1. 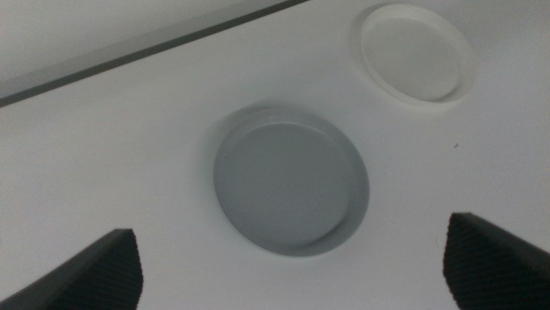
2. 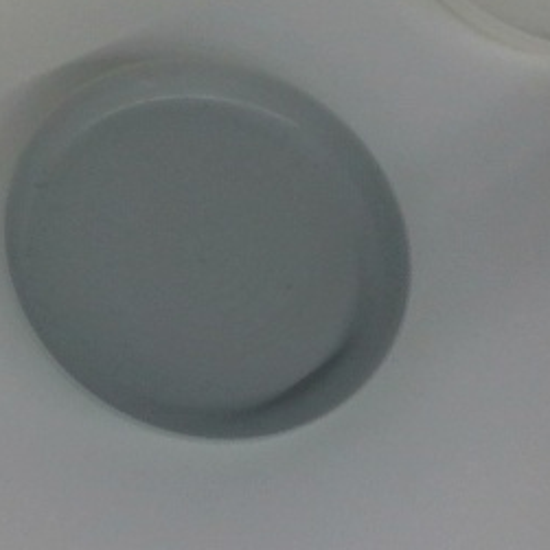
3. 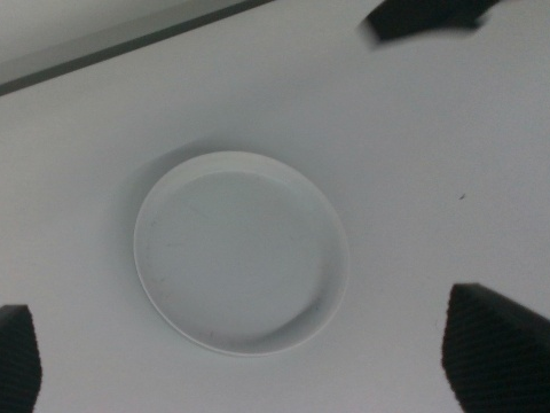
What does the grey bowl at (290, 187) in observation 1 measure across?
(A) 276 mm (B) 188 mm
B
